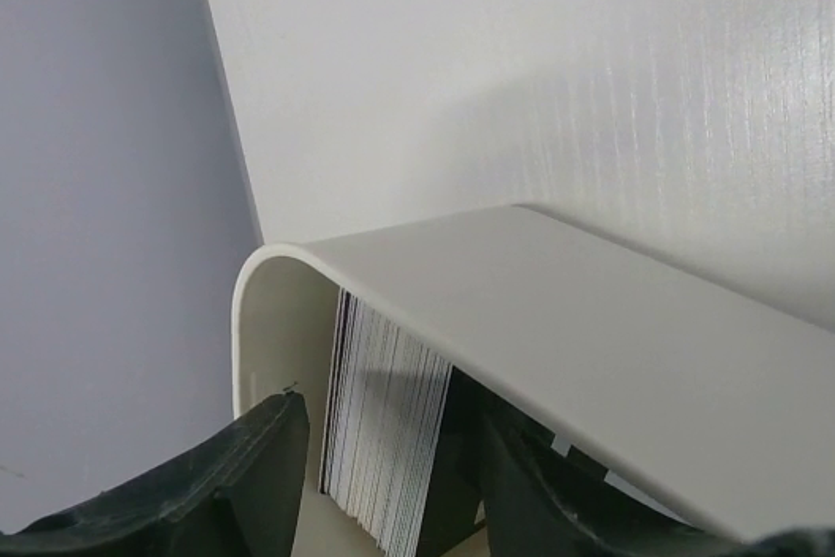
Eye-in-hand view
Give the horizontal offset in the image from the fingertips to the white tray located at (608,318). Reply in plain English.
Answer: The sideways correction needed to align the end effector with the white tray located at (608,318) is 4.4cm right.
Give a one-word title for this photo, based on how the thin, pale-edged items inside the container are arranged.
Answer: Stack
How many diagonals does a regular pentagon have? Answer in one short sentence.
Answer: A regular pentagon has five diagonals.
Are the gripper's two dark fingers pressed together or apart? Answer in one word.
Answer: Apart
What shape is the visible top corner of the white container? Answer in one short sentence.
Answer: The corner is smoothly rounded.
